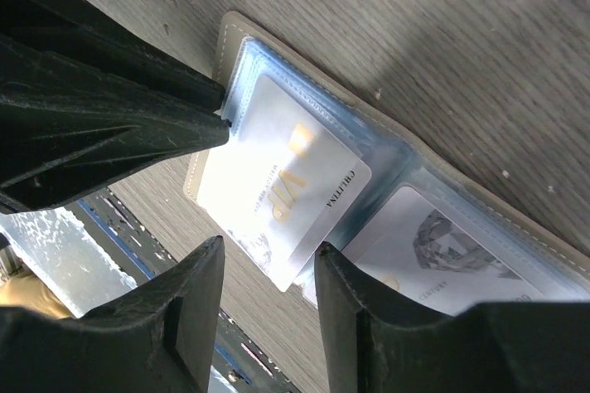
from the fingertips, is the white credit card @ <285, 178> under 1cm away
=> nope
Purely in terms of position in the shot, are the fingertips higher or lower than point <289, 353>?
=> higher
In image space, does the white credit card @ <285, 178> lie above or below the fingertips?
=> above
